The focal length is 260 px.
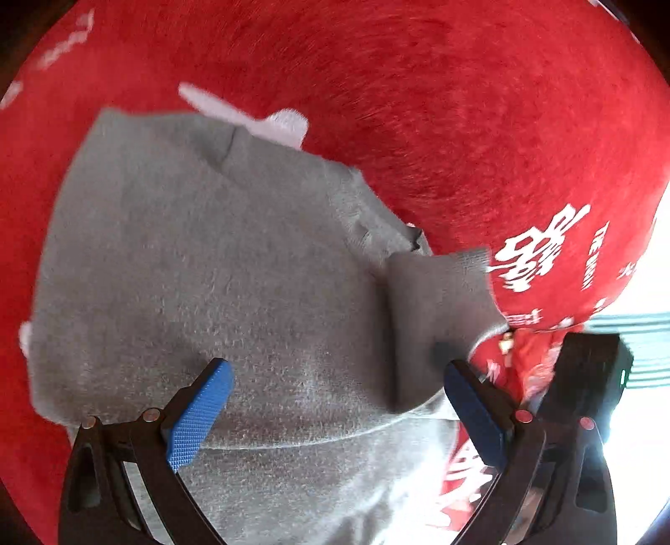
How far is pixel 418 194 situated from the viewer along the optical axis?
0.237 m

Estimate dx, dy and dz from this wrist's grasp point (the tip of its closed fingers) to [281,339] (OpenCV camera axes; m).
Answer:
(-0.032, -0.003, 0.017)

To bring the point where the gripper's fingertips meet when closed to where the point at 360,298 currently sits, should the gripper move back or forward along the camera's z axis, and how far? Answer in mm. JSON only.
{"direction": "forward", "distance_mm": 78}

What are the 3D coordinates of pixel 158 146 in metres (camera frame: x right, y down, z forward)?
(-0.102, -0.080, 0.106)

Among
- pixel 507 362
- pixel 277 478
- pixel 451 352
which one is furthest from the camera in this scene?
pixel 507 362

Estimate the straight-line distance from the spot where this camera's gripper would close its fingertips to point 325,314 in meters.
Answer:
0.050

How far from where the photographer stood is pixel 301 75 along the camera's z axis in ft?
0.439

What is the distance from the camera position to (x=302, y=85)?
14.3 centimetres

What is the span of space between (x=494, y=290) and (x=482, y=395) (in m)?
0.414

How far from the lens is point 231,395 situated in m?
0.119

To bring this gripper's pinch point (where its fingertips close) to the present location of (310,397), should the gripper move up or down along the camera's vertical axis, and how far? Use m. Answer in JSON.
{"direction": "down", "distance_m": 0.037}

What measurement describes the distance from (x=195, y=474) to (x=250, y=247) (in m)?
0.137

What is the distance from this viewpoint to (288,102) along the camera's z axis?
16.5cm

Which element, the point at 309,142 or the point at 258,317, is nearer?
the point at 258,317

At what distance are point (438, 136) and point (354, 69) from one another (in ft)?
0.266

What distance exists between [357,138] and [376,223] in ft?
0.292

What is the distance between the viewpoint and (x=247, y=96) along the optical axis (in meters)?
0.158

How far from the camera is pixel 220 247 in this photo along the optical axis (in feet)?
0.426

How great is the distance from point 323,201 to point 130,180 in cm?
14.1

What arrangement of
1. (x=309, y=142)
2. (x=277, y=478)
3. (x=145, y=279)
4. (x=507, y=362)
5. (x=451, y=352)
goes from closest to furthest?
(x=145, y=279) → (x=277, y=478) → (x=451, y=352) → (x=309, y=142) → (x=507, y=362)

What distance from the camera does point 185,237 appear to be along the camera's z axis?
116 millimetres

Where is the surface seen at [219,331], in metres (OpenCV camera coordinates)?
(-0.061, 0.024, 0.122)

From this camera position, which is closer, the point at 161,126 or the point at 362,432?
the point at 161,126

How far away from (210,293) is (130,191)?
72 millimetres

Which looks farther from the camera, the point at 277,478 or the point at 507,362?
the point at 507,362

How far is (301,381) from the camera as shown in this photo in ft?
0.499

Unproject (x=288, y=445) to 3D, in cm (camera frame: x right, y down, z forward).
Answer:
(-3.0, 9.8, 13.6)
